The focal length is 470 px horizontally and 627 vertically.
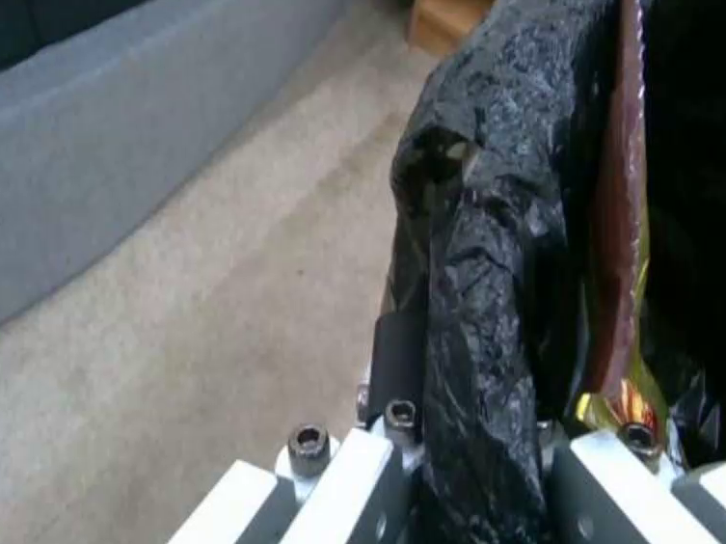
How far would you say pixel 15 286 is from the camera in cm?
52.2

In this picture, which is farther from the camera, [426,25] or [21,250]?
[426,25]

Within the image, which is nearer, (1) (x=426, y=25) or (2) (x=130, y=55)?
(2) (x=130, y=55)

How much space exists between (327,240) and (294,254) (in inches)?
2.02

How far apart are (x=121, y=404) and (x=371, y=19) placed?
2.596ft

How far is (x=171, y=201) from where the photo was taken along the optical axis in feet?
2.194

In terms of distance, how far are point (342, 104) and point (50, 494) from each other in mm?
611

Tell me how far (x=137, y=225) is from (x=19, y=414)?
214mm

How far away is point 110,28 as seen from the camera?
20.62 inches

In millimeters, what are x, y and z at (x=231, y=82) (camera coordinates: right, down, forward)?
(-187, -206, 707)

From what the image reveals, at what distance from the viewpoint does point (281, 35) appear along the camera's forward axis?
2.586 feet

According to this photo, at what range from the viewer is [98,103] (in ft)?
1.702

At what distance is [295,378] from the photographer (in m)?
0.558

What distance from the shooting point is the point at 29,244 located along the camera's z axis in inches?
20.28

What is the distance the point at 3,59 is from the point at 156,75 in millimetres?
149

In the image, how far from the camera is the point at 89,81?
49.9 cm

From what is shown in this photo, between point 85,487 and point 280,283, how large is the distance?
0.270 metres

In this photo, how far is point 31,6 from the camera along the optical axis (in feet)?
1.484

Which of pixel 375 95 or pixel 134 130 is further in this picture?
pixel 375 95

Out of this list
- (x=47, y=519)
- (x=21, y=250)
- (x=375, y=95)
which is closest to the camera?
(x=47, y=519)

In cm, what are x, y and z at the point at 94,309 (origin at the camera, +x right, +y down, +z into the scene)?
(-30.6, 3.2, 56.4)

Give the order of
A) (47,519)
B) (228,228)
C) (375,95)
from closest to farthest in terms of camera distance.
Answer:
1. (47,519)
2. (228,228)
3. (375,95)

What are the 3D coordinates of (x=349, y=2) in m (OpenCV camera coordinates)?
(-0.026, -0.445, 1.057)
